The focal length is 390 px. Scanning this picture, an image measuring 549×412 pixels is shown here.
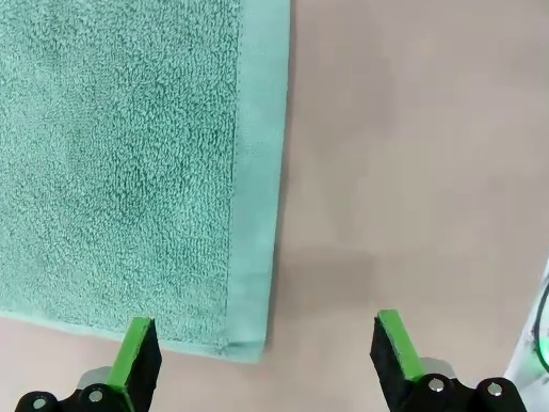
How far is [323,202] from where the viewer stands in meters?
0.159

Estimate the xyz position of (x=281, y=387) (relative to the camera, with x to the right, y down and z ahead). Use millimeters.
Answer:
(4, 96, 190)

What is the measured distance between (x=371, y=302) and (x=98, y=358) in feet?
0.488

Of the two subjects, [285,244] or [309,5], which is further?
[285,244]

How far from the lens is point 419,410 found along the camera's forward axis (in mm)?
85

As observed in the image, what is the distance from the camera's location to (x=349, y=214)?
0.525 ft

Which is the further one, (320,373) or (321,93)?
(320,373)

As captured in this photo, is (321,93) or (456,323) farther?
(456,323)

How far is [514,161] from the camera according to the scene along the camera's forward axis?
0.495 ft

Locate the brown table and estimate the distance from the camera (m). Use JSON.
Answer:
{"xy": [428, 168], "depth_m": 0.153}

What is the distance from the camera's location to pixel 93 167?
0.512ft

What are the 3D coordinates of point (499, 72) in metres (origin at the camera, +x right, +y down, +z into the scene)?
(0.096, -0.058, 0.140)

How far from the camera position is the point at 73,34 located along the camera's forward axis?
138mm

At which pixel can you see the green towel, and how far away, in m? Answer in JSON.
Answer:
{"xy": [86, 136], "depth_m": 0.152}

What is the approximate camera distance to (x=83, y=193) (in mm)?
159

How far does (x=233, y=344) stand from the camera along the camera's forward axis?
0.594 feet

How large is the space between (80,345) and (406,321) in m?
0.173

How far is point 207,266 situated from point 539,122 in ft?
0.544

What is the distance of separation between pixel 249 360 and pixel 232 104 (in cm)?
12.3
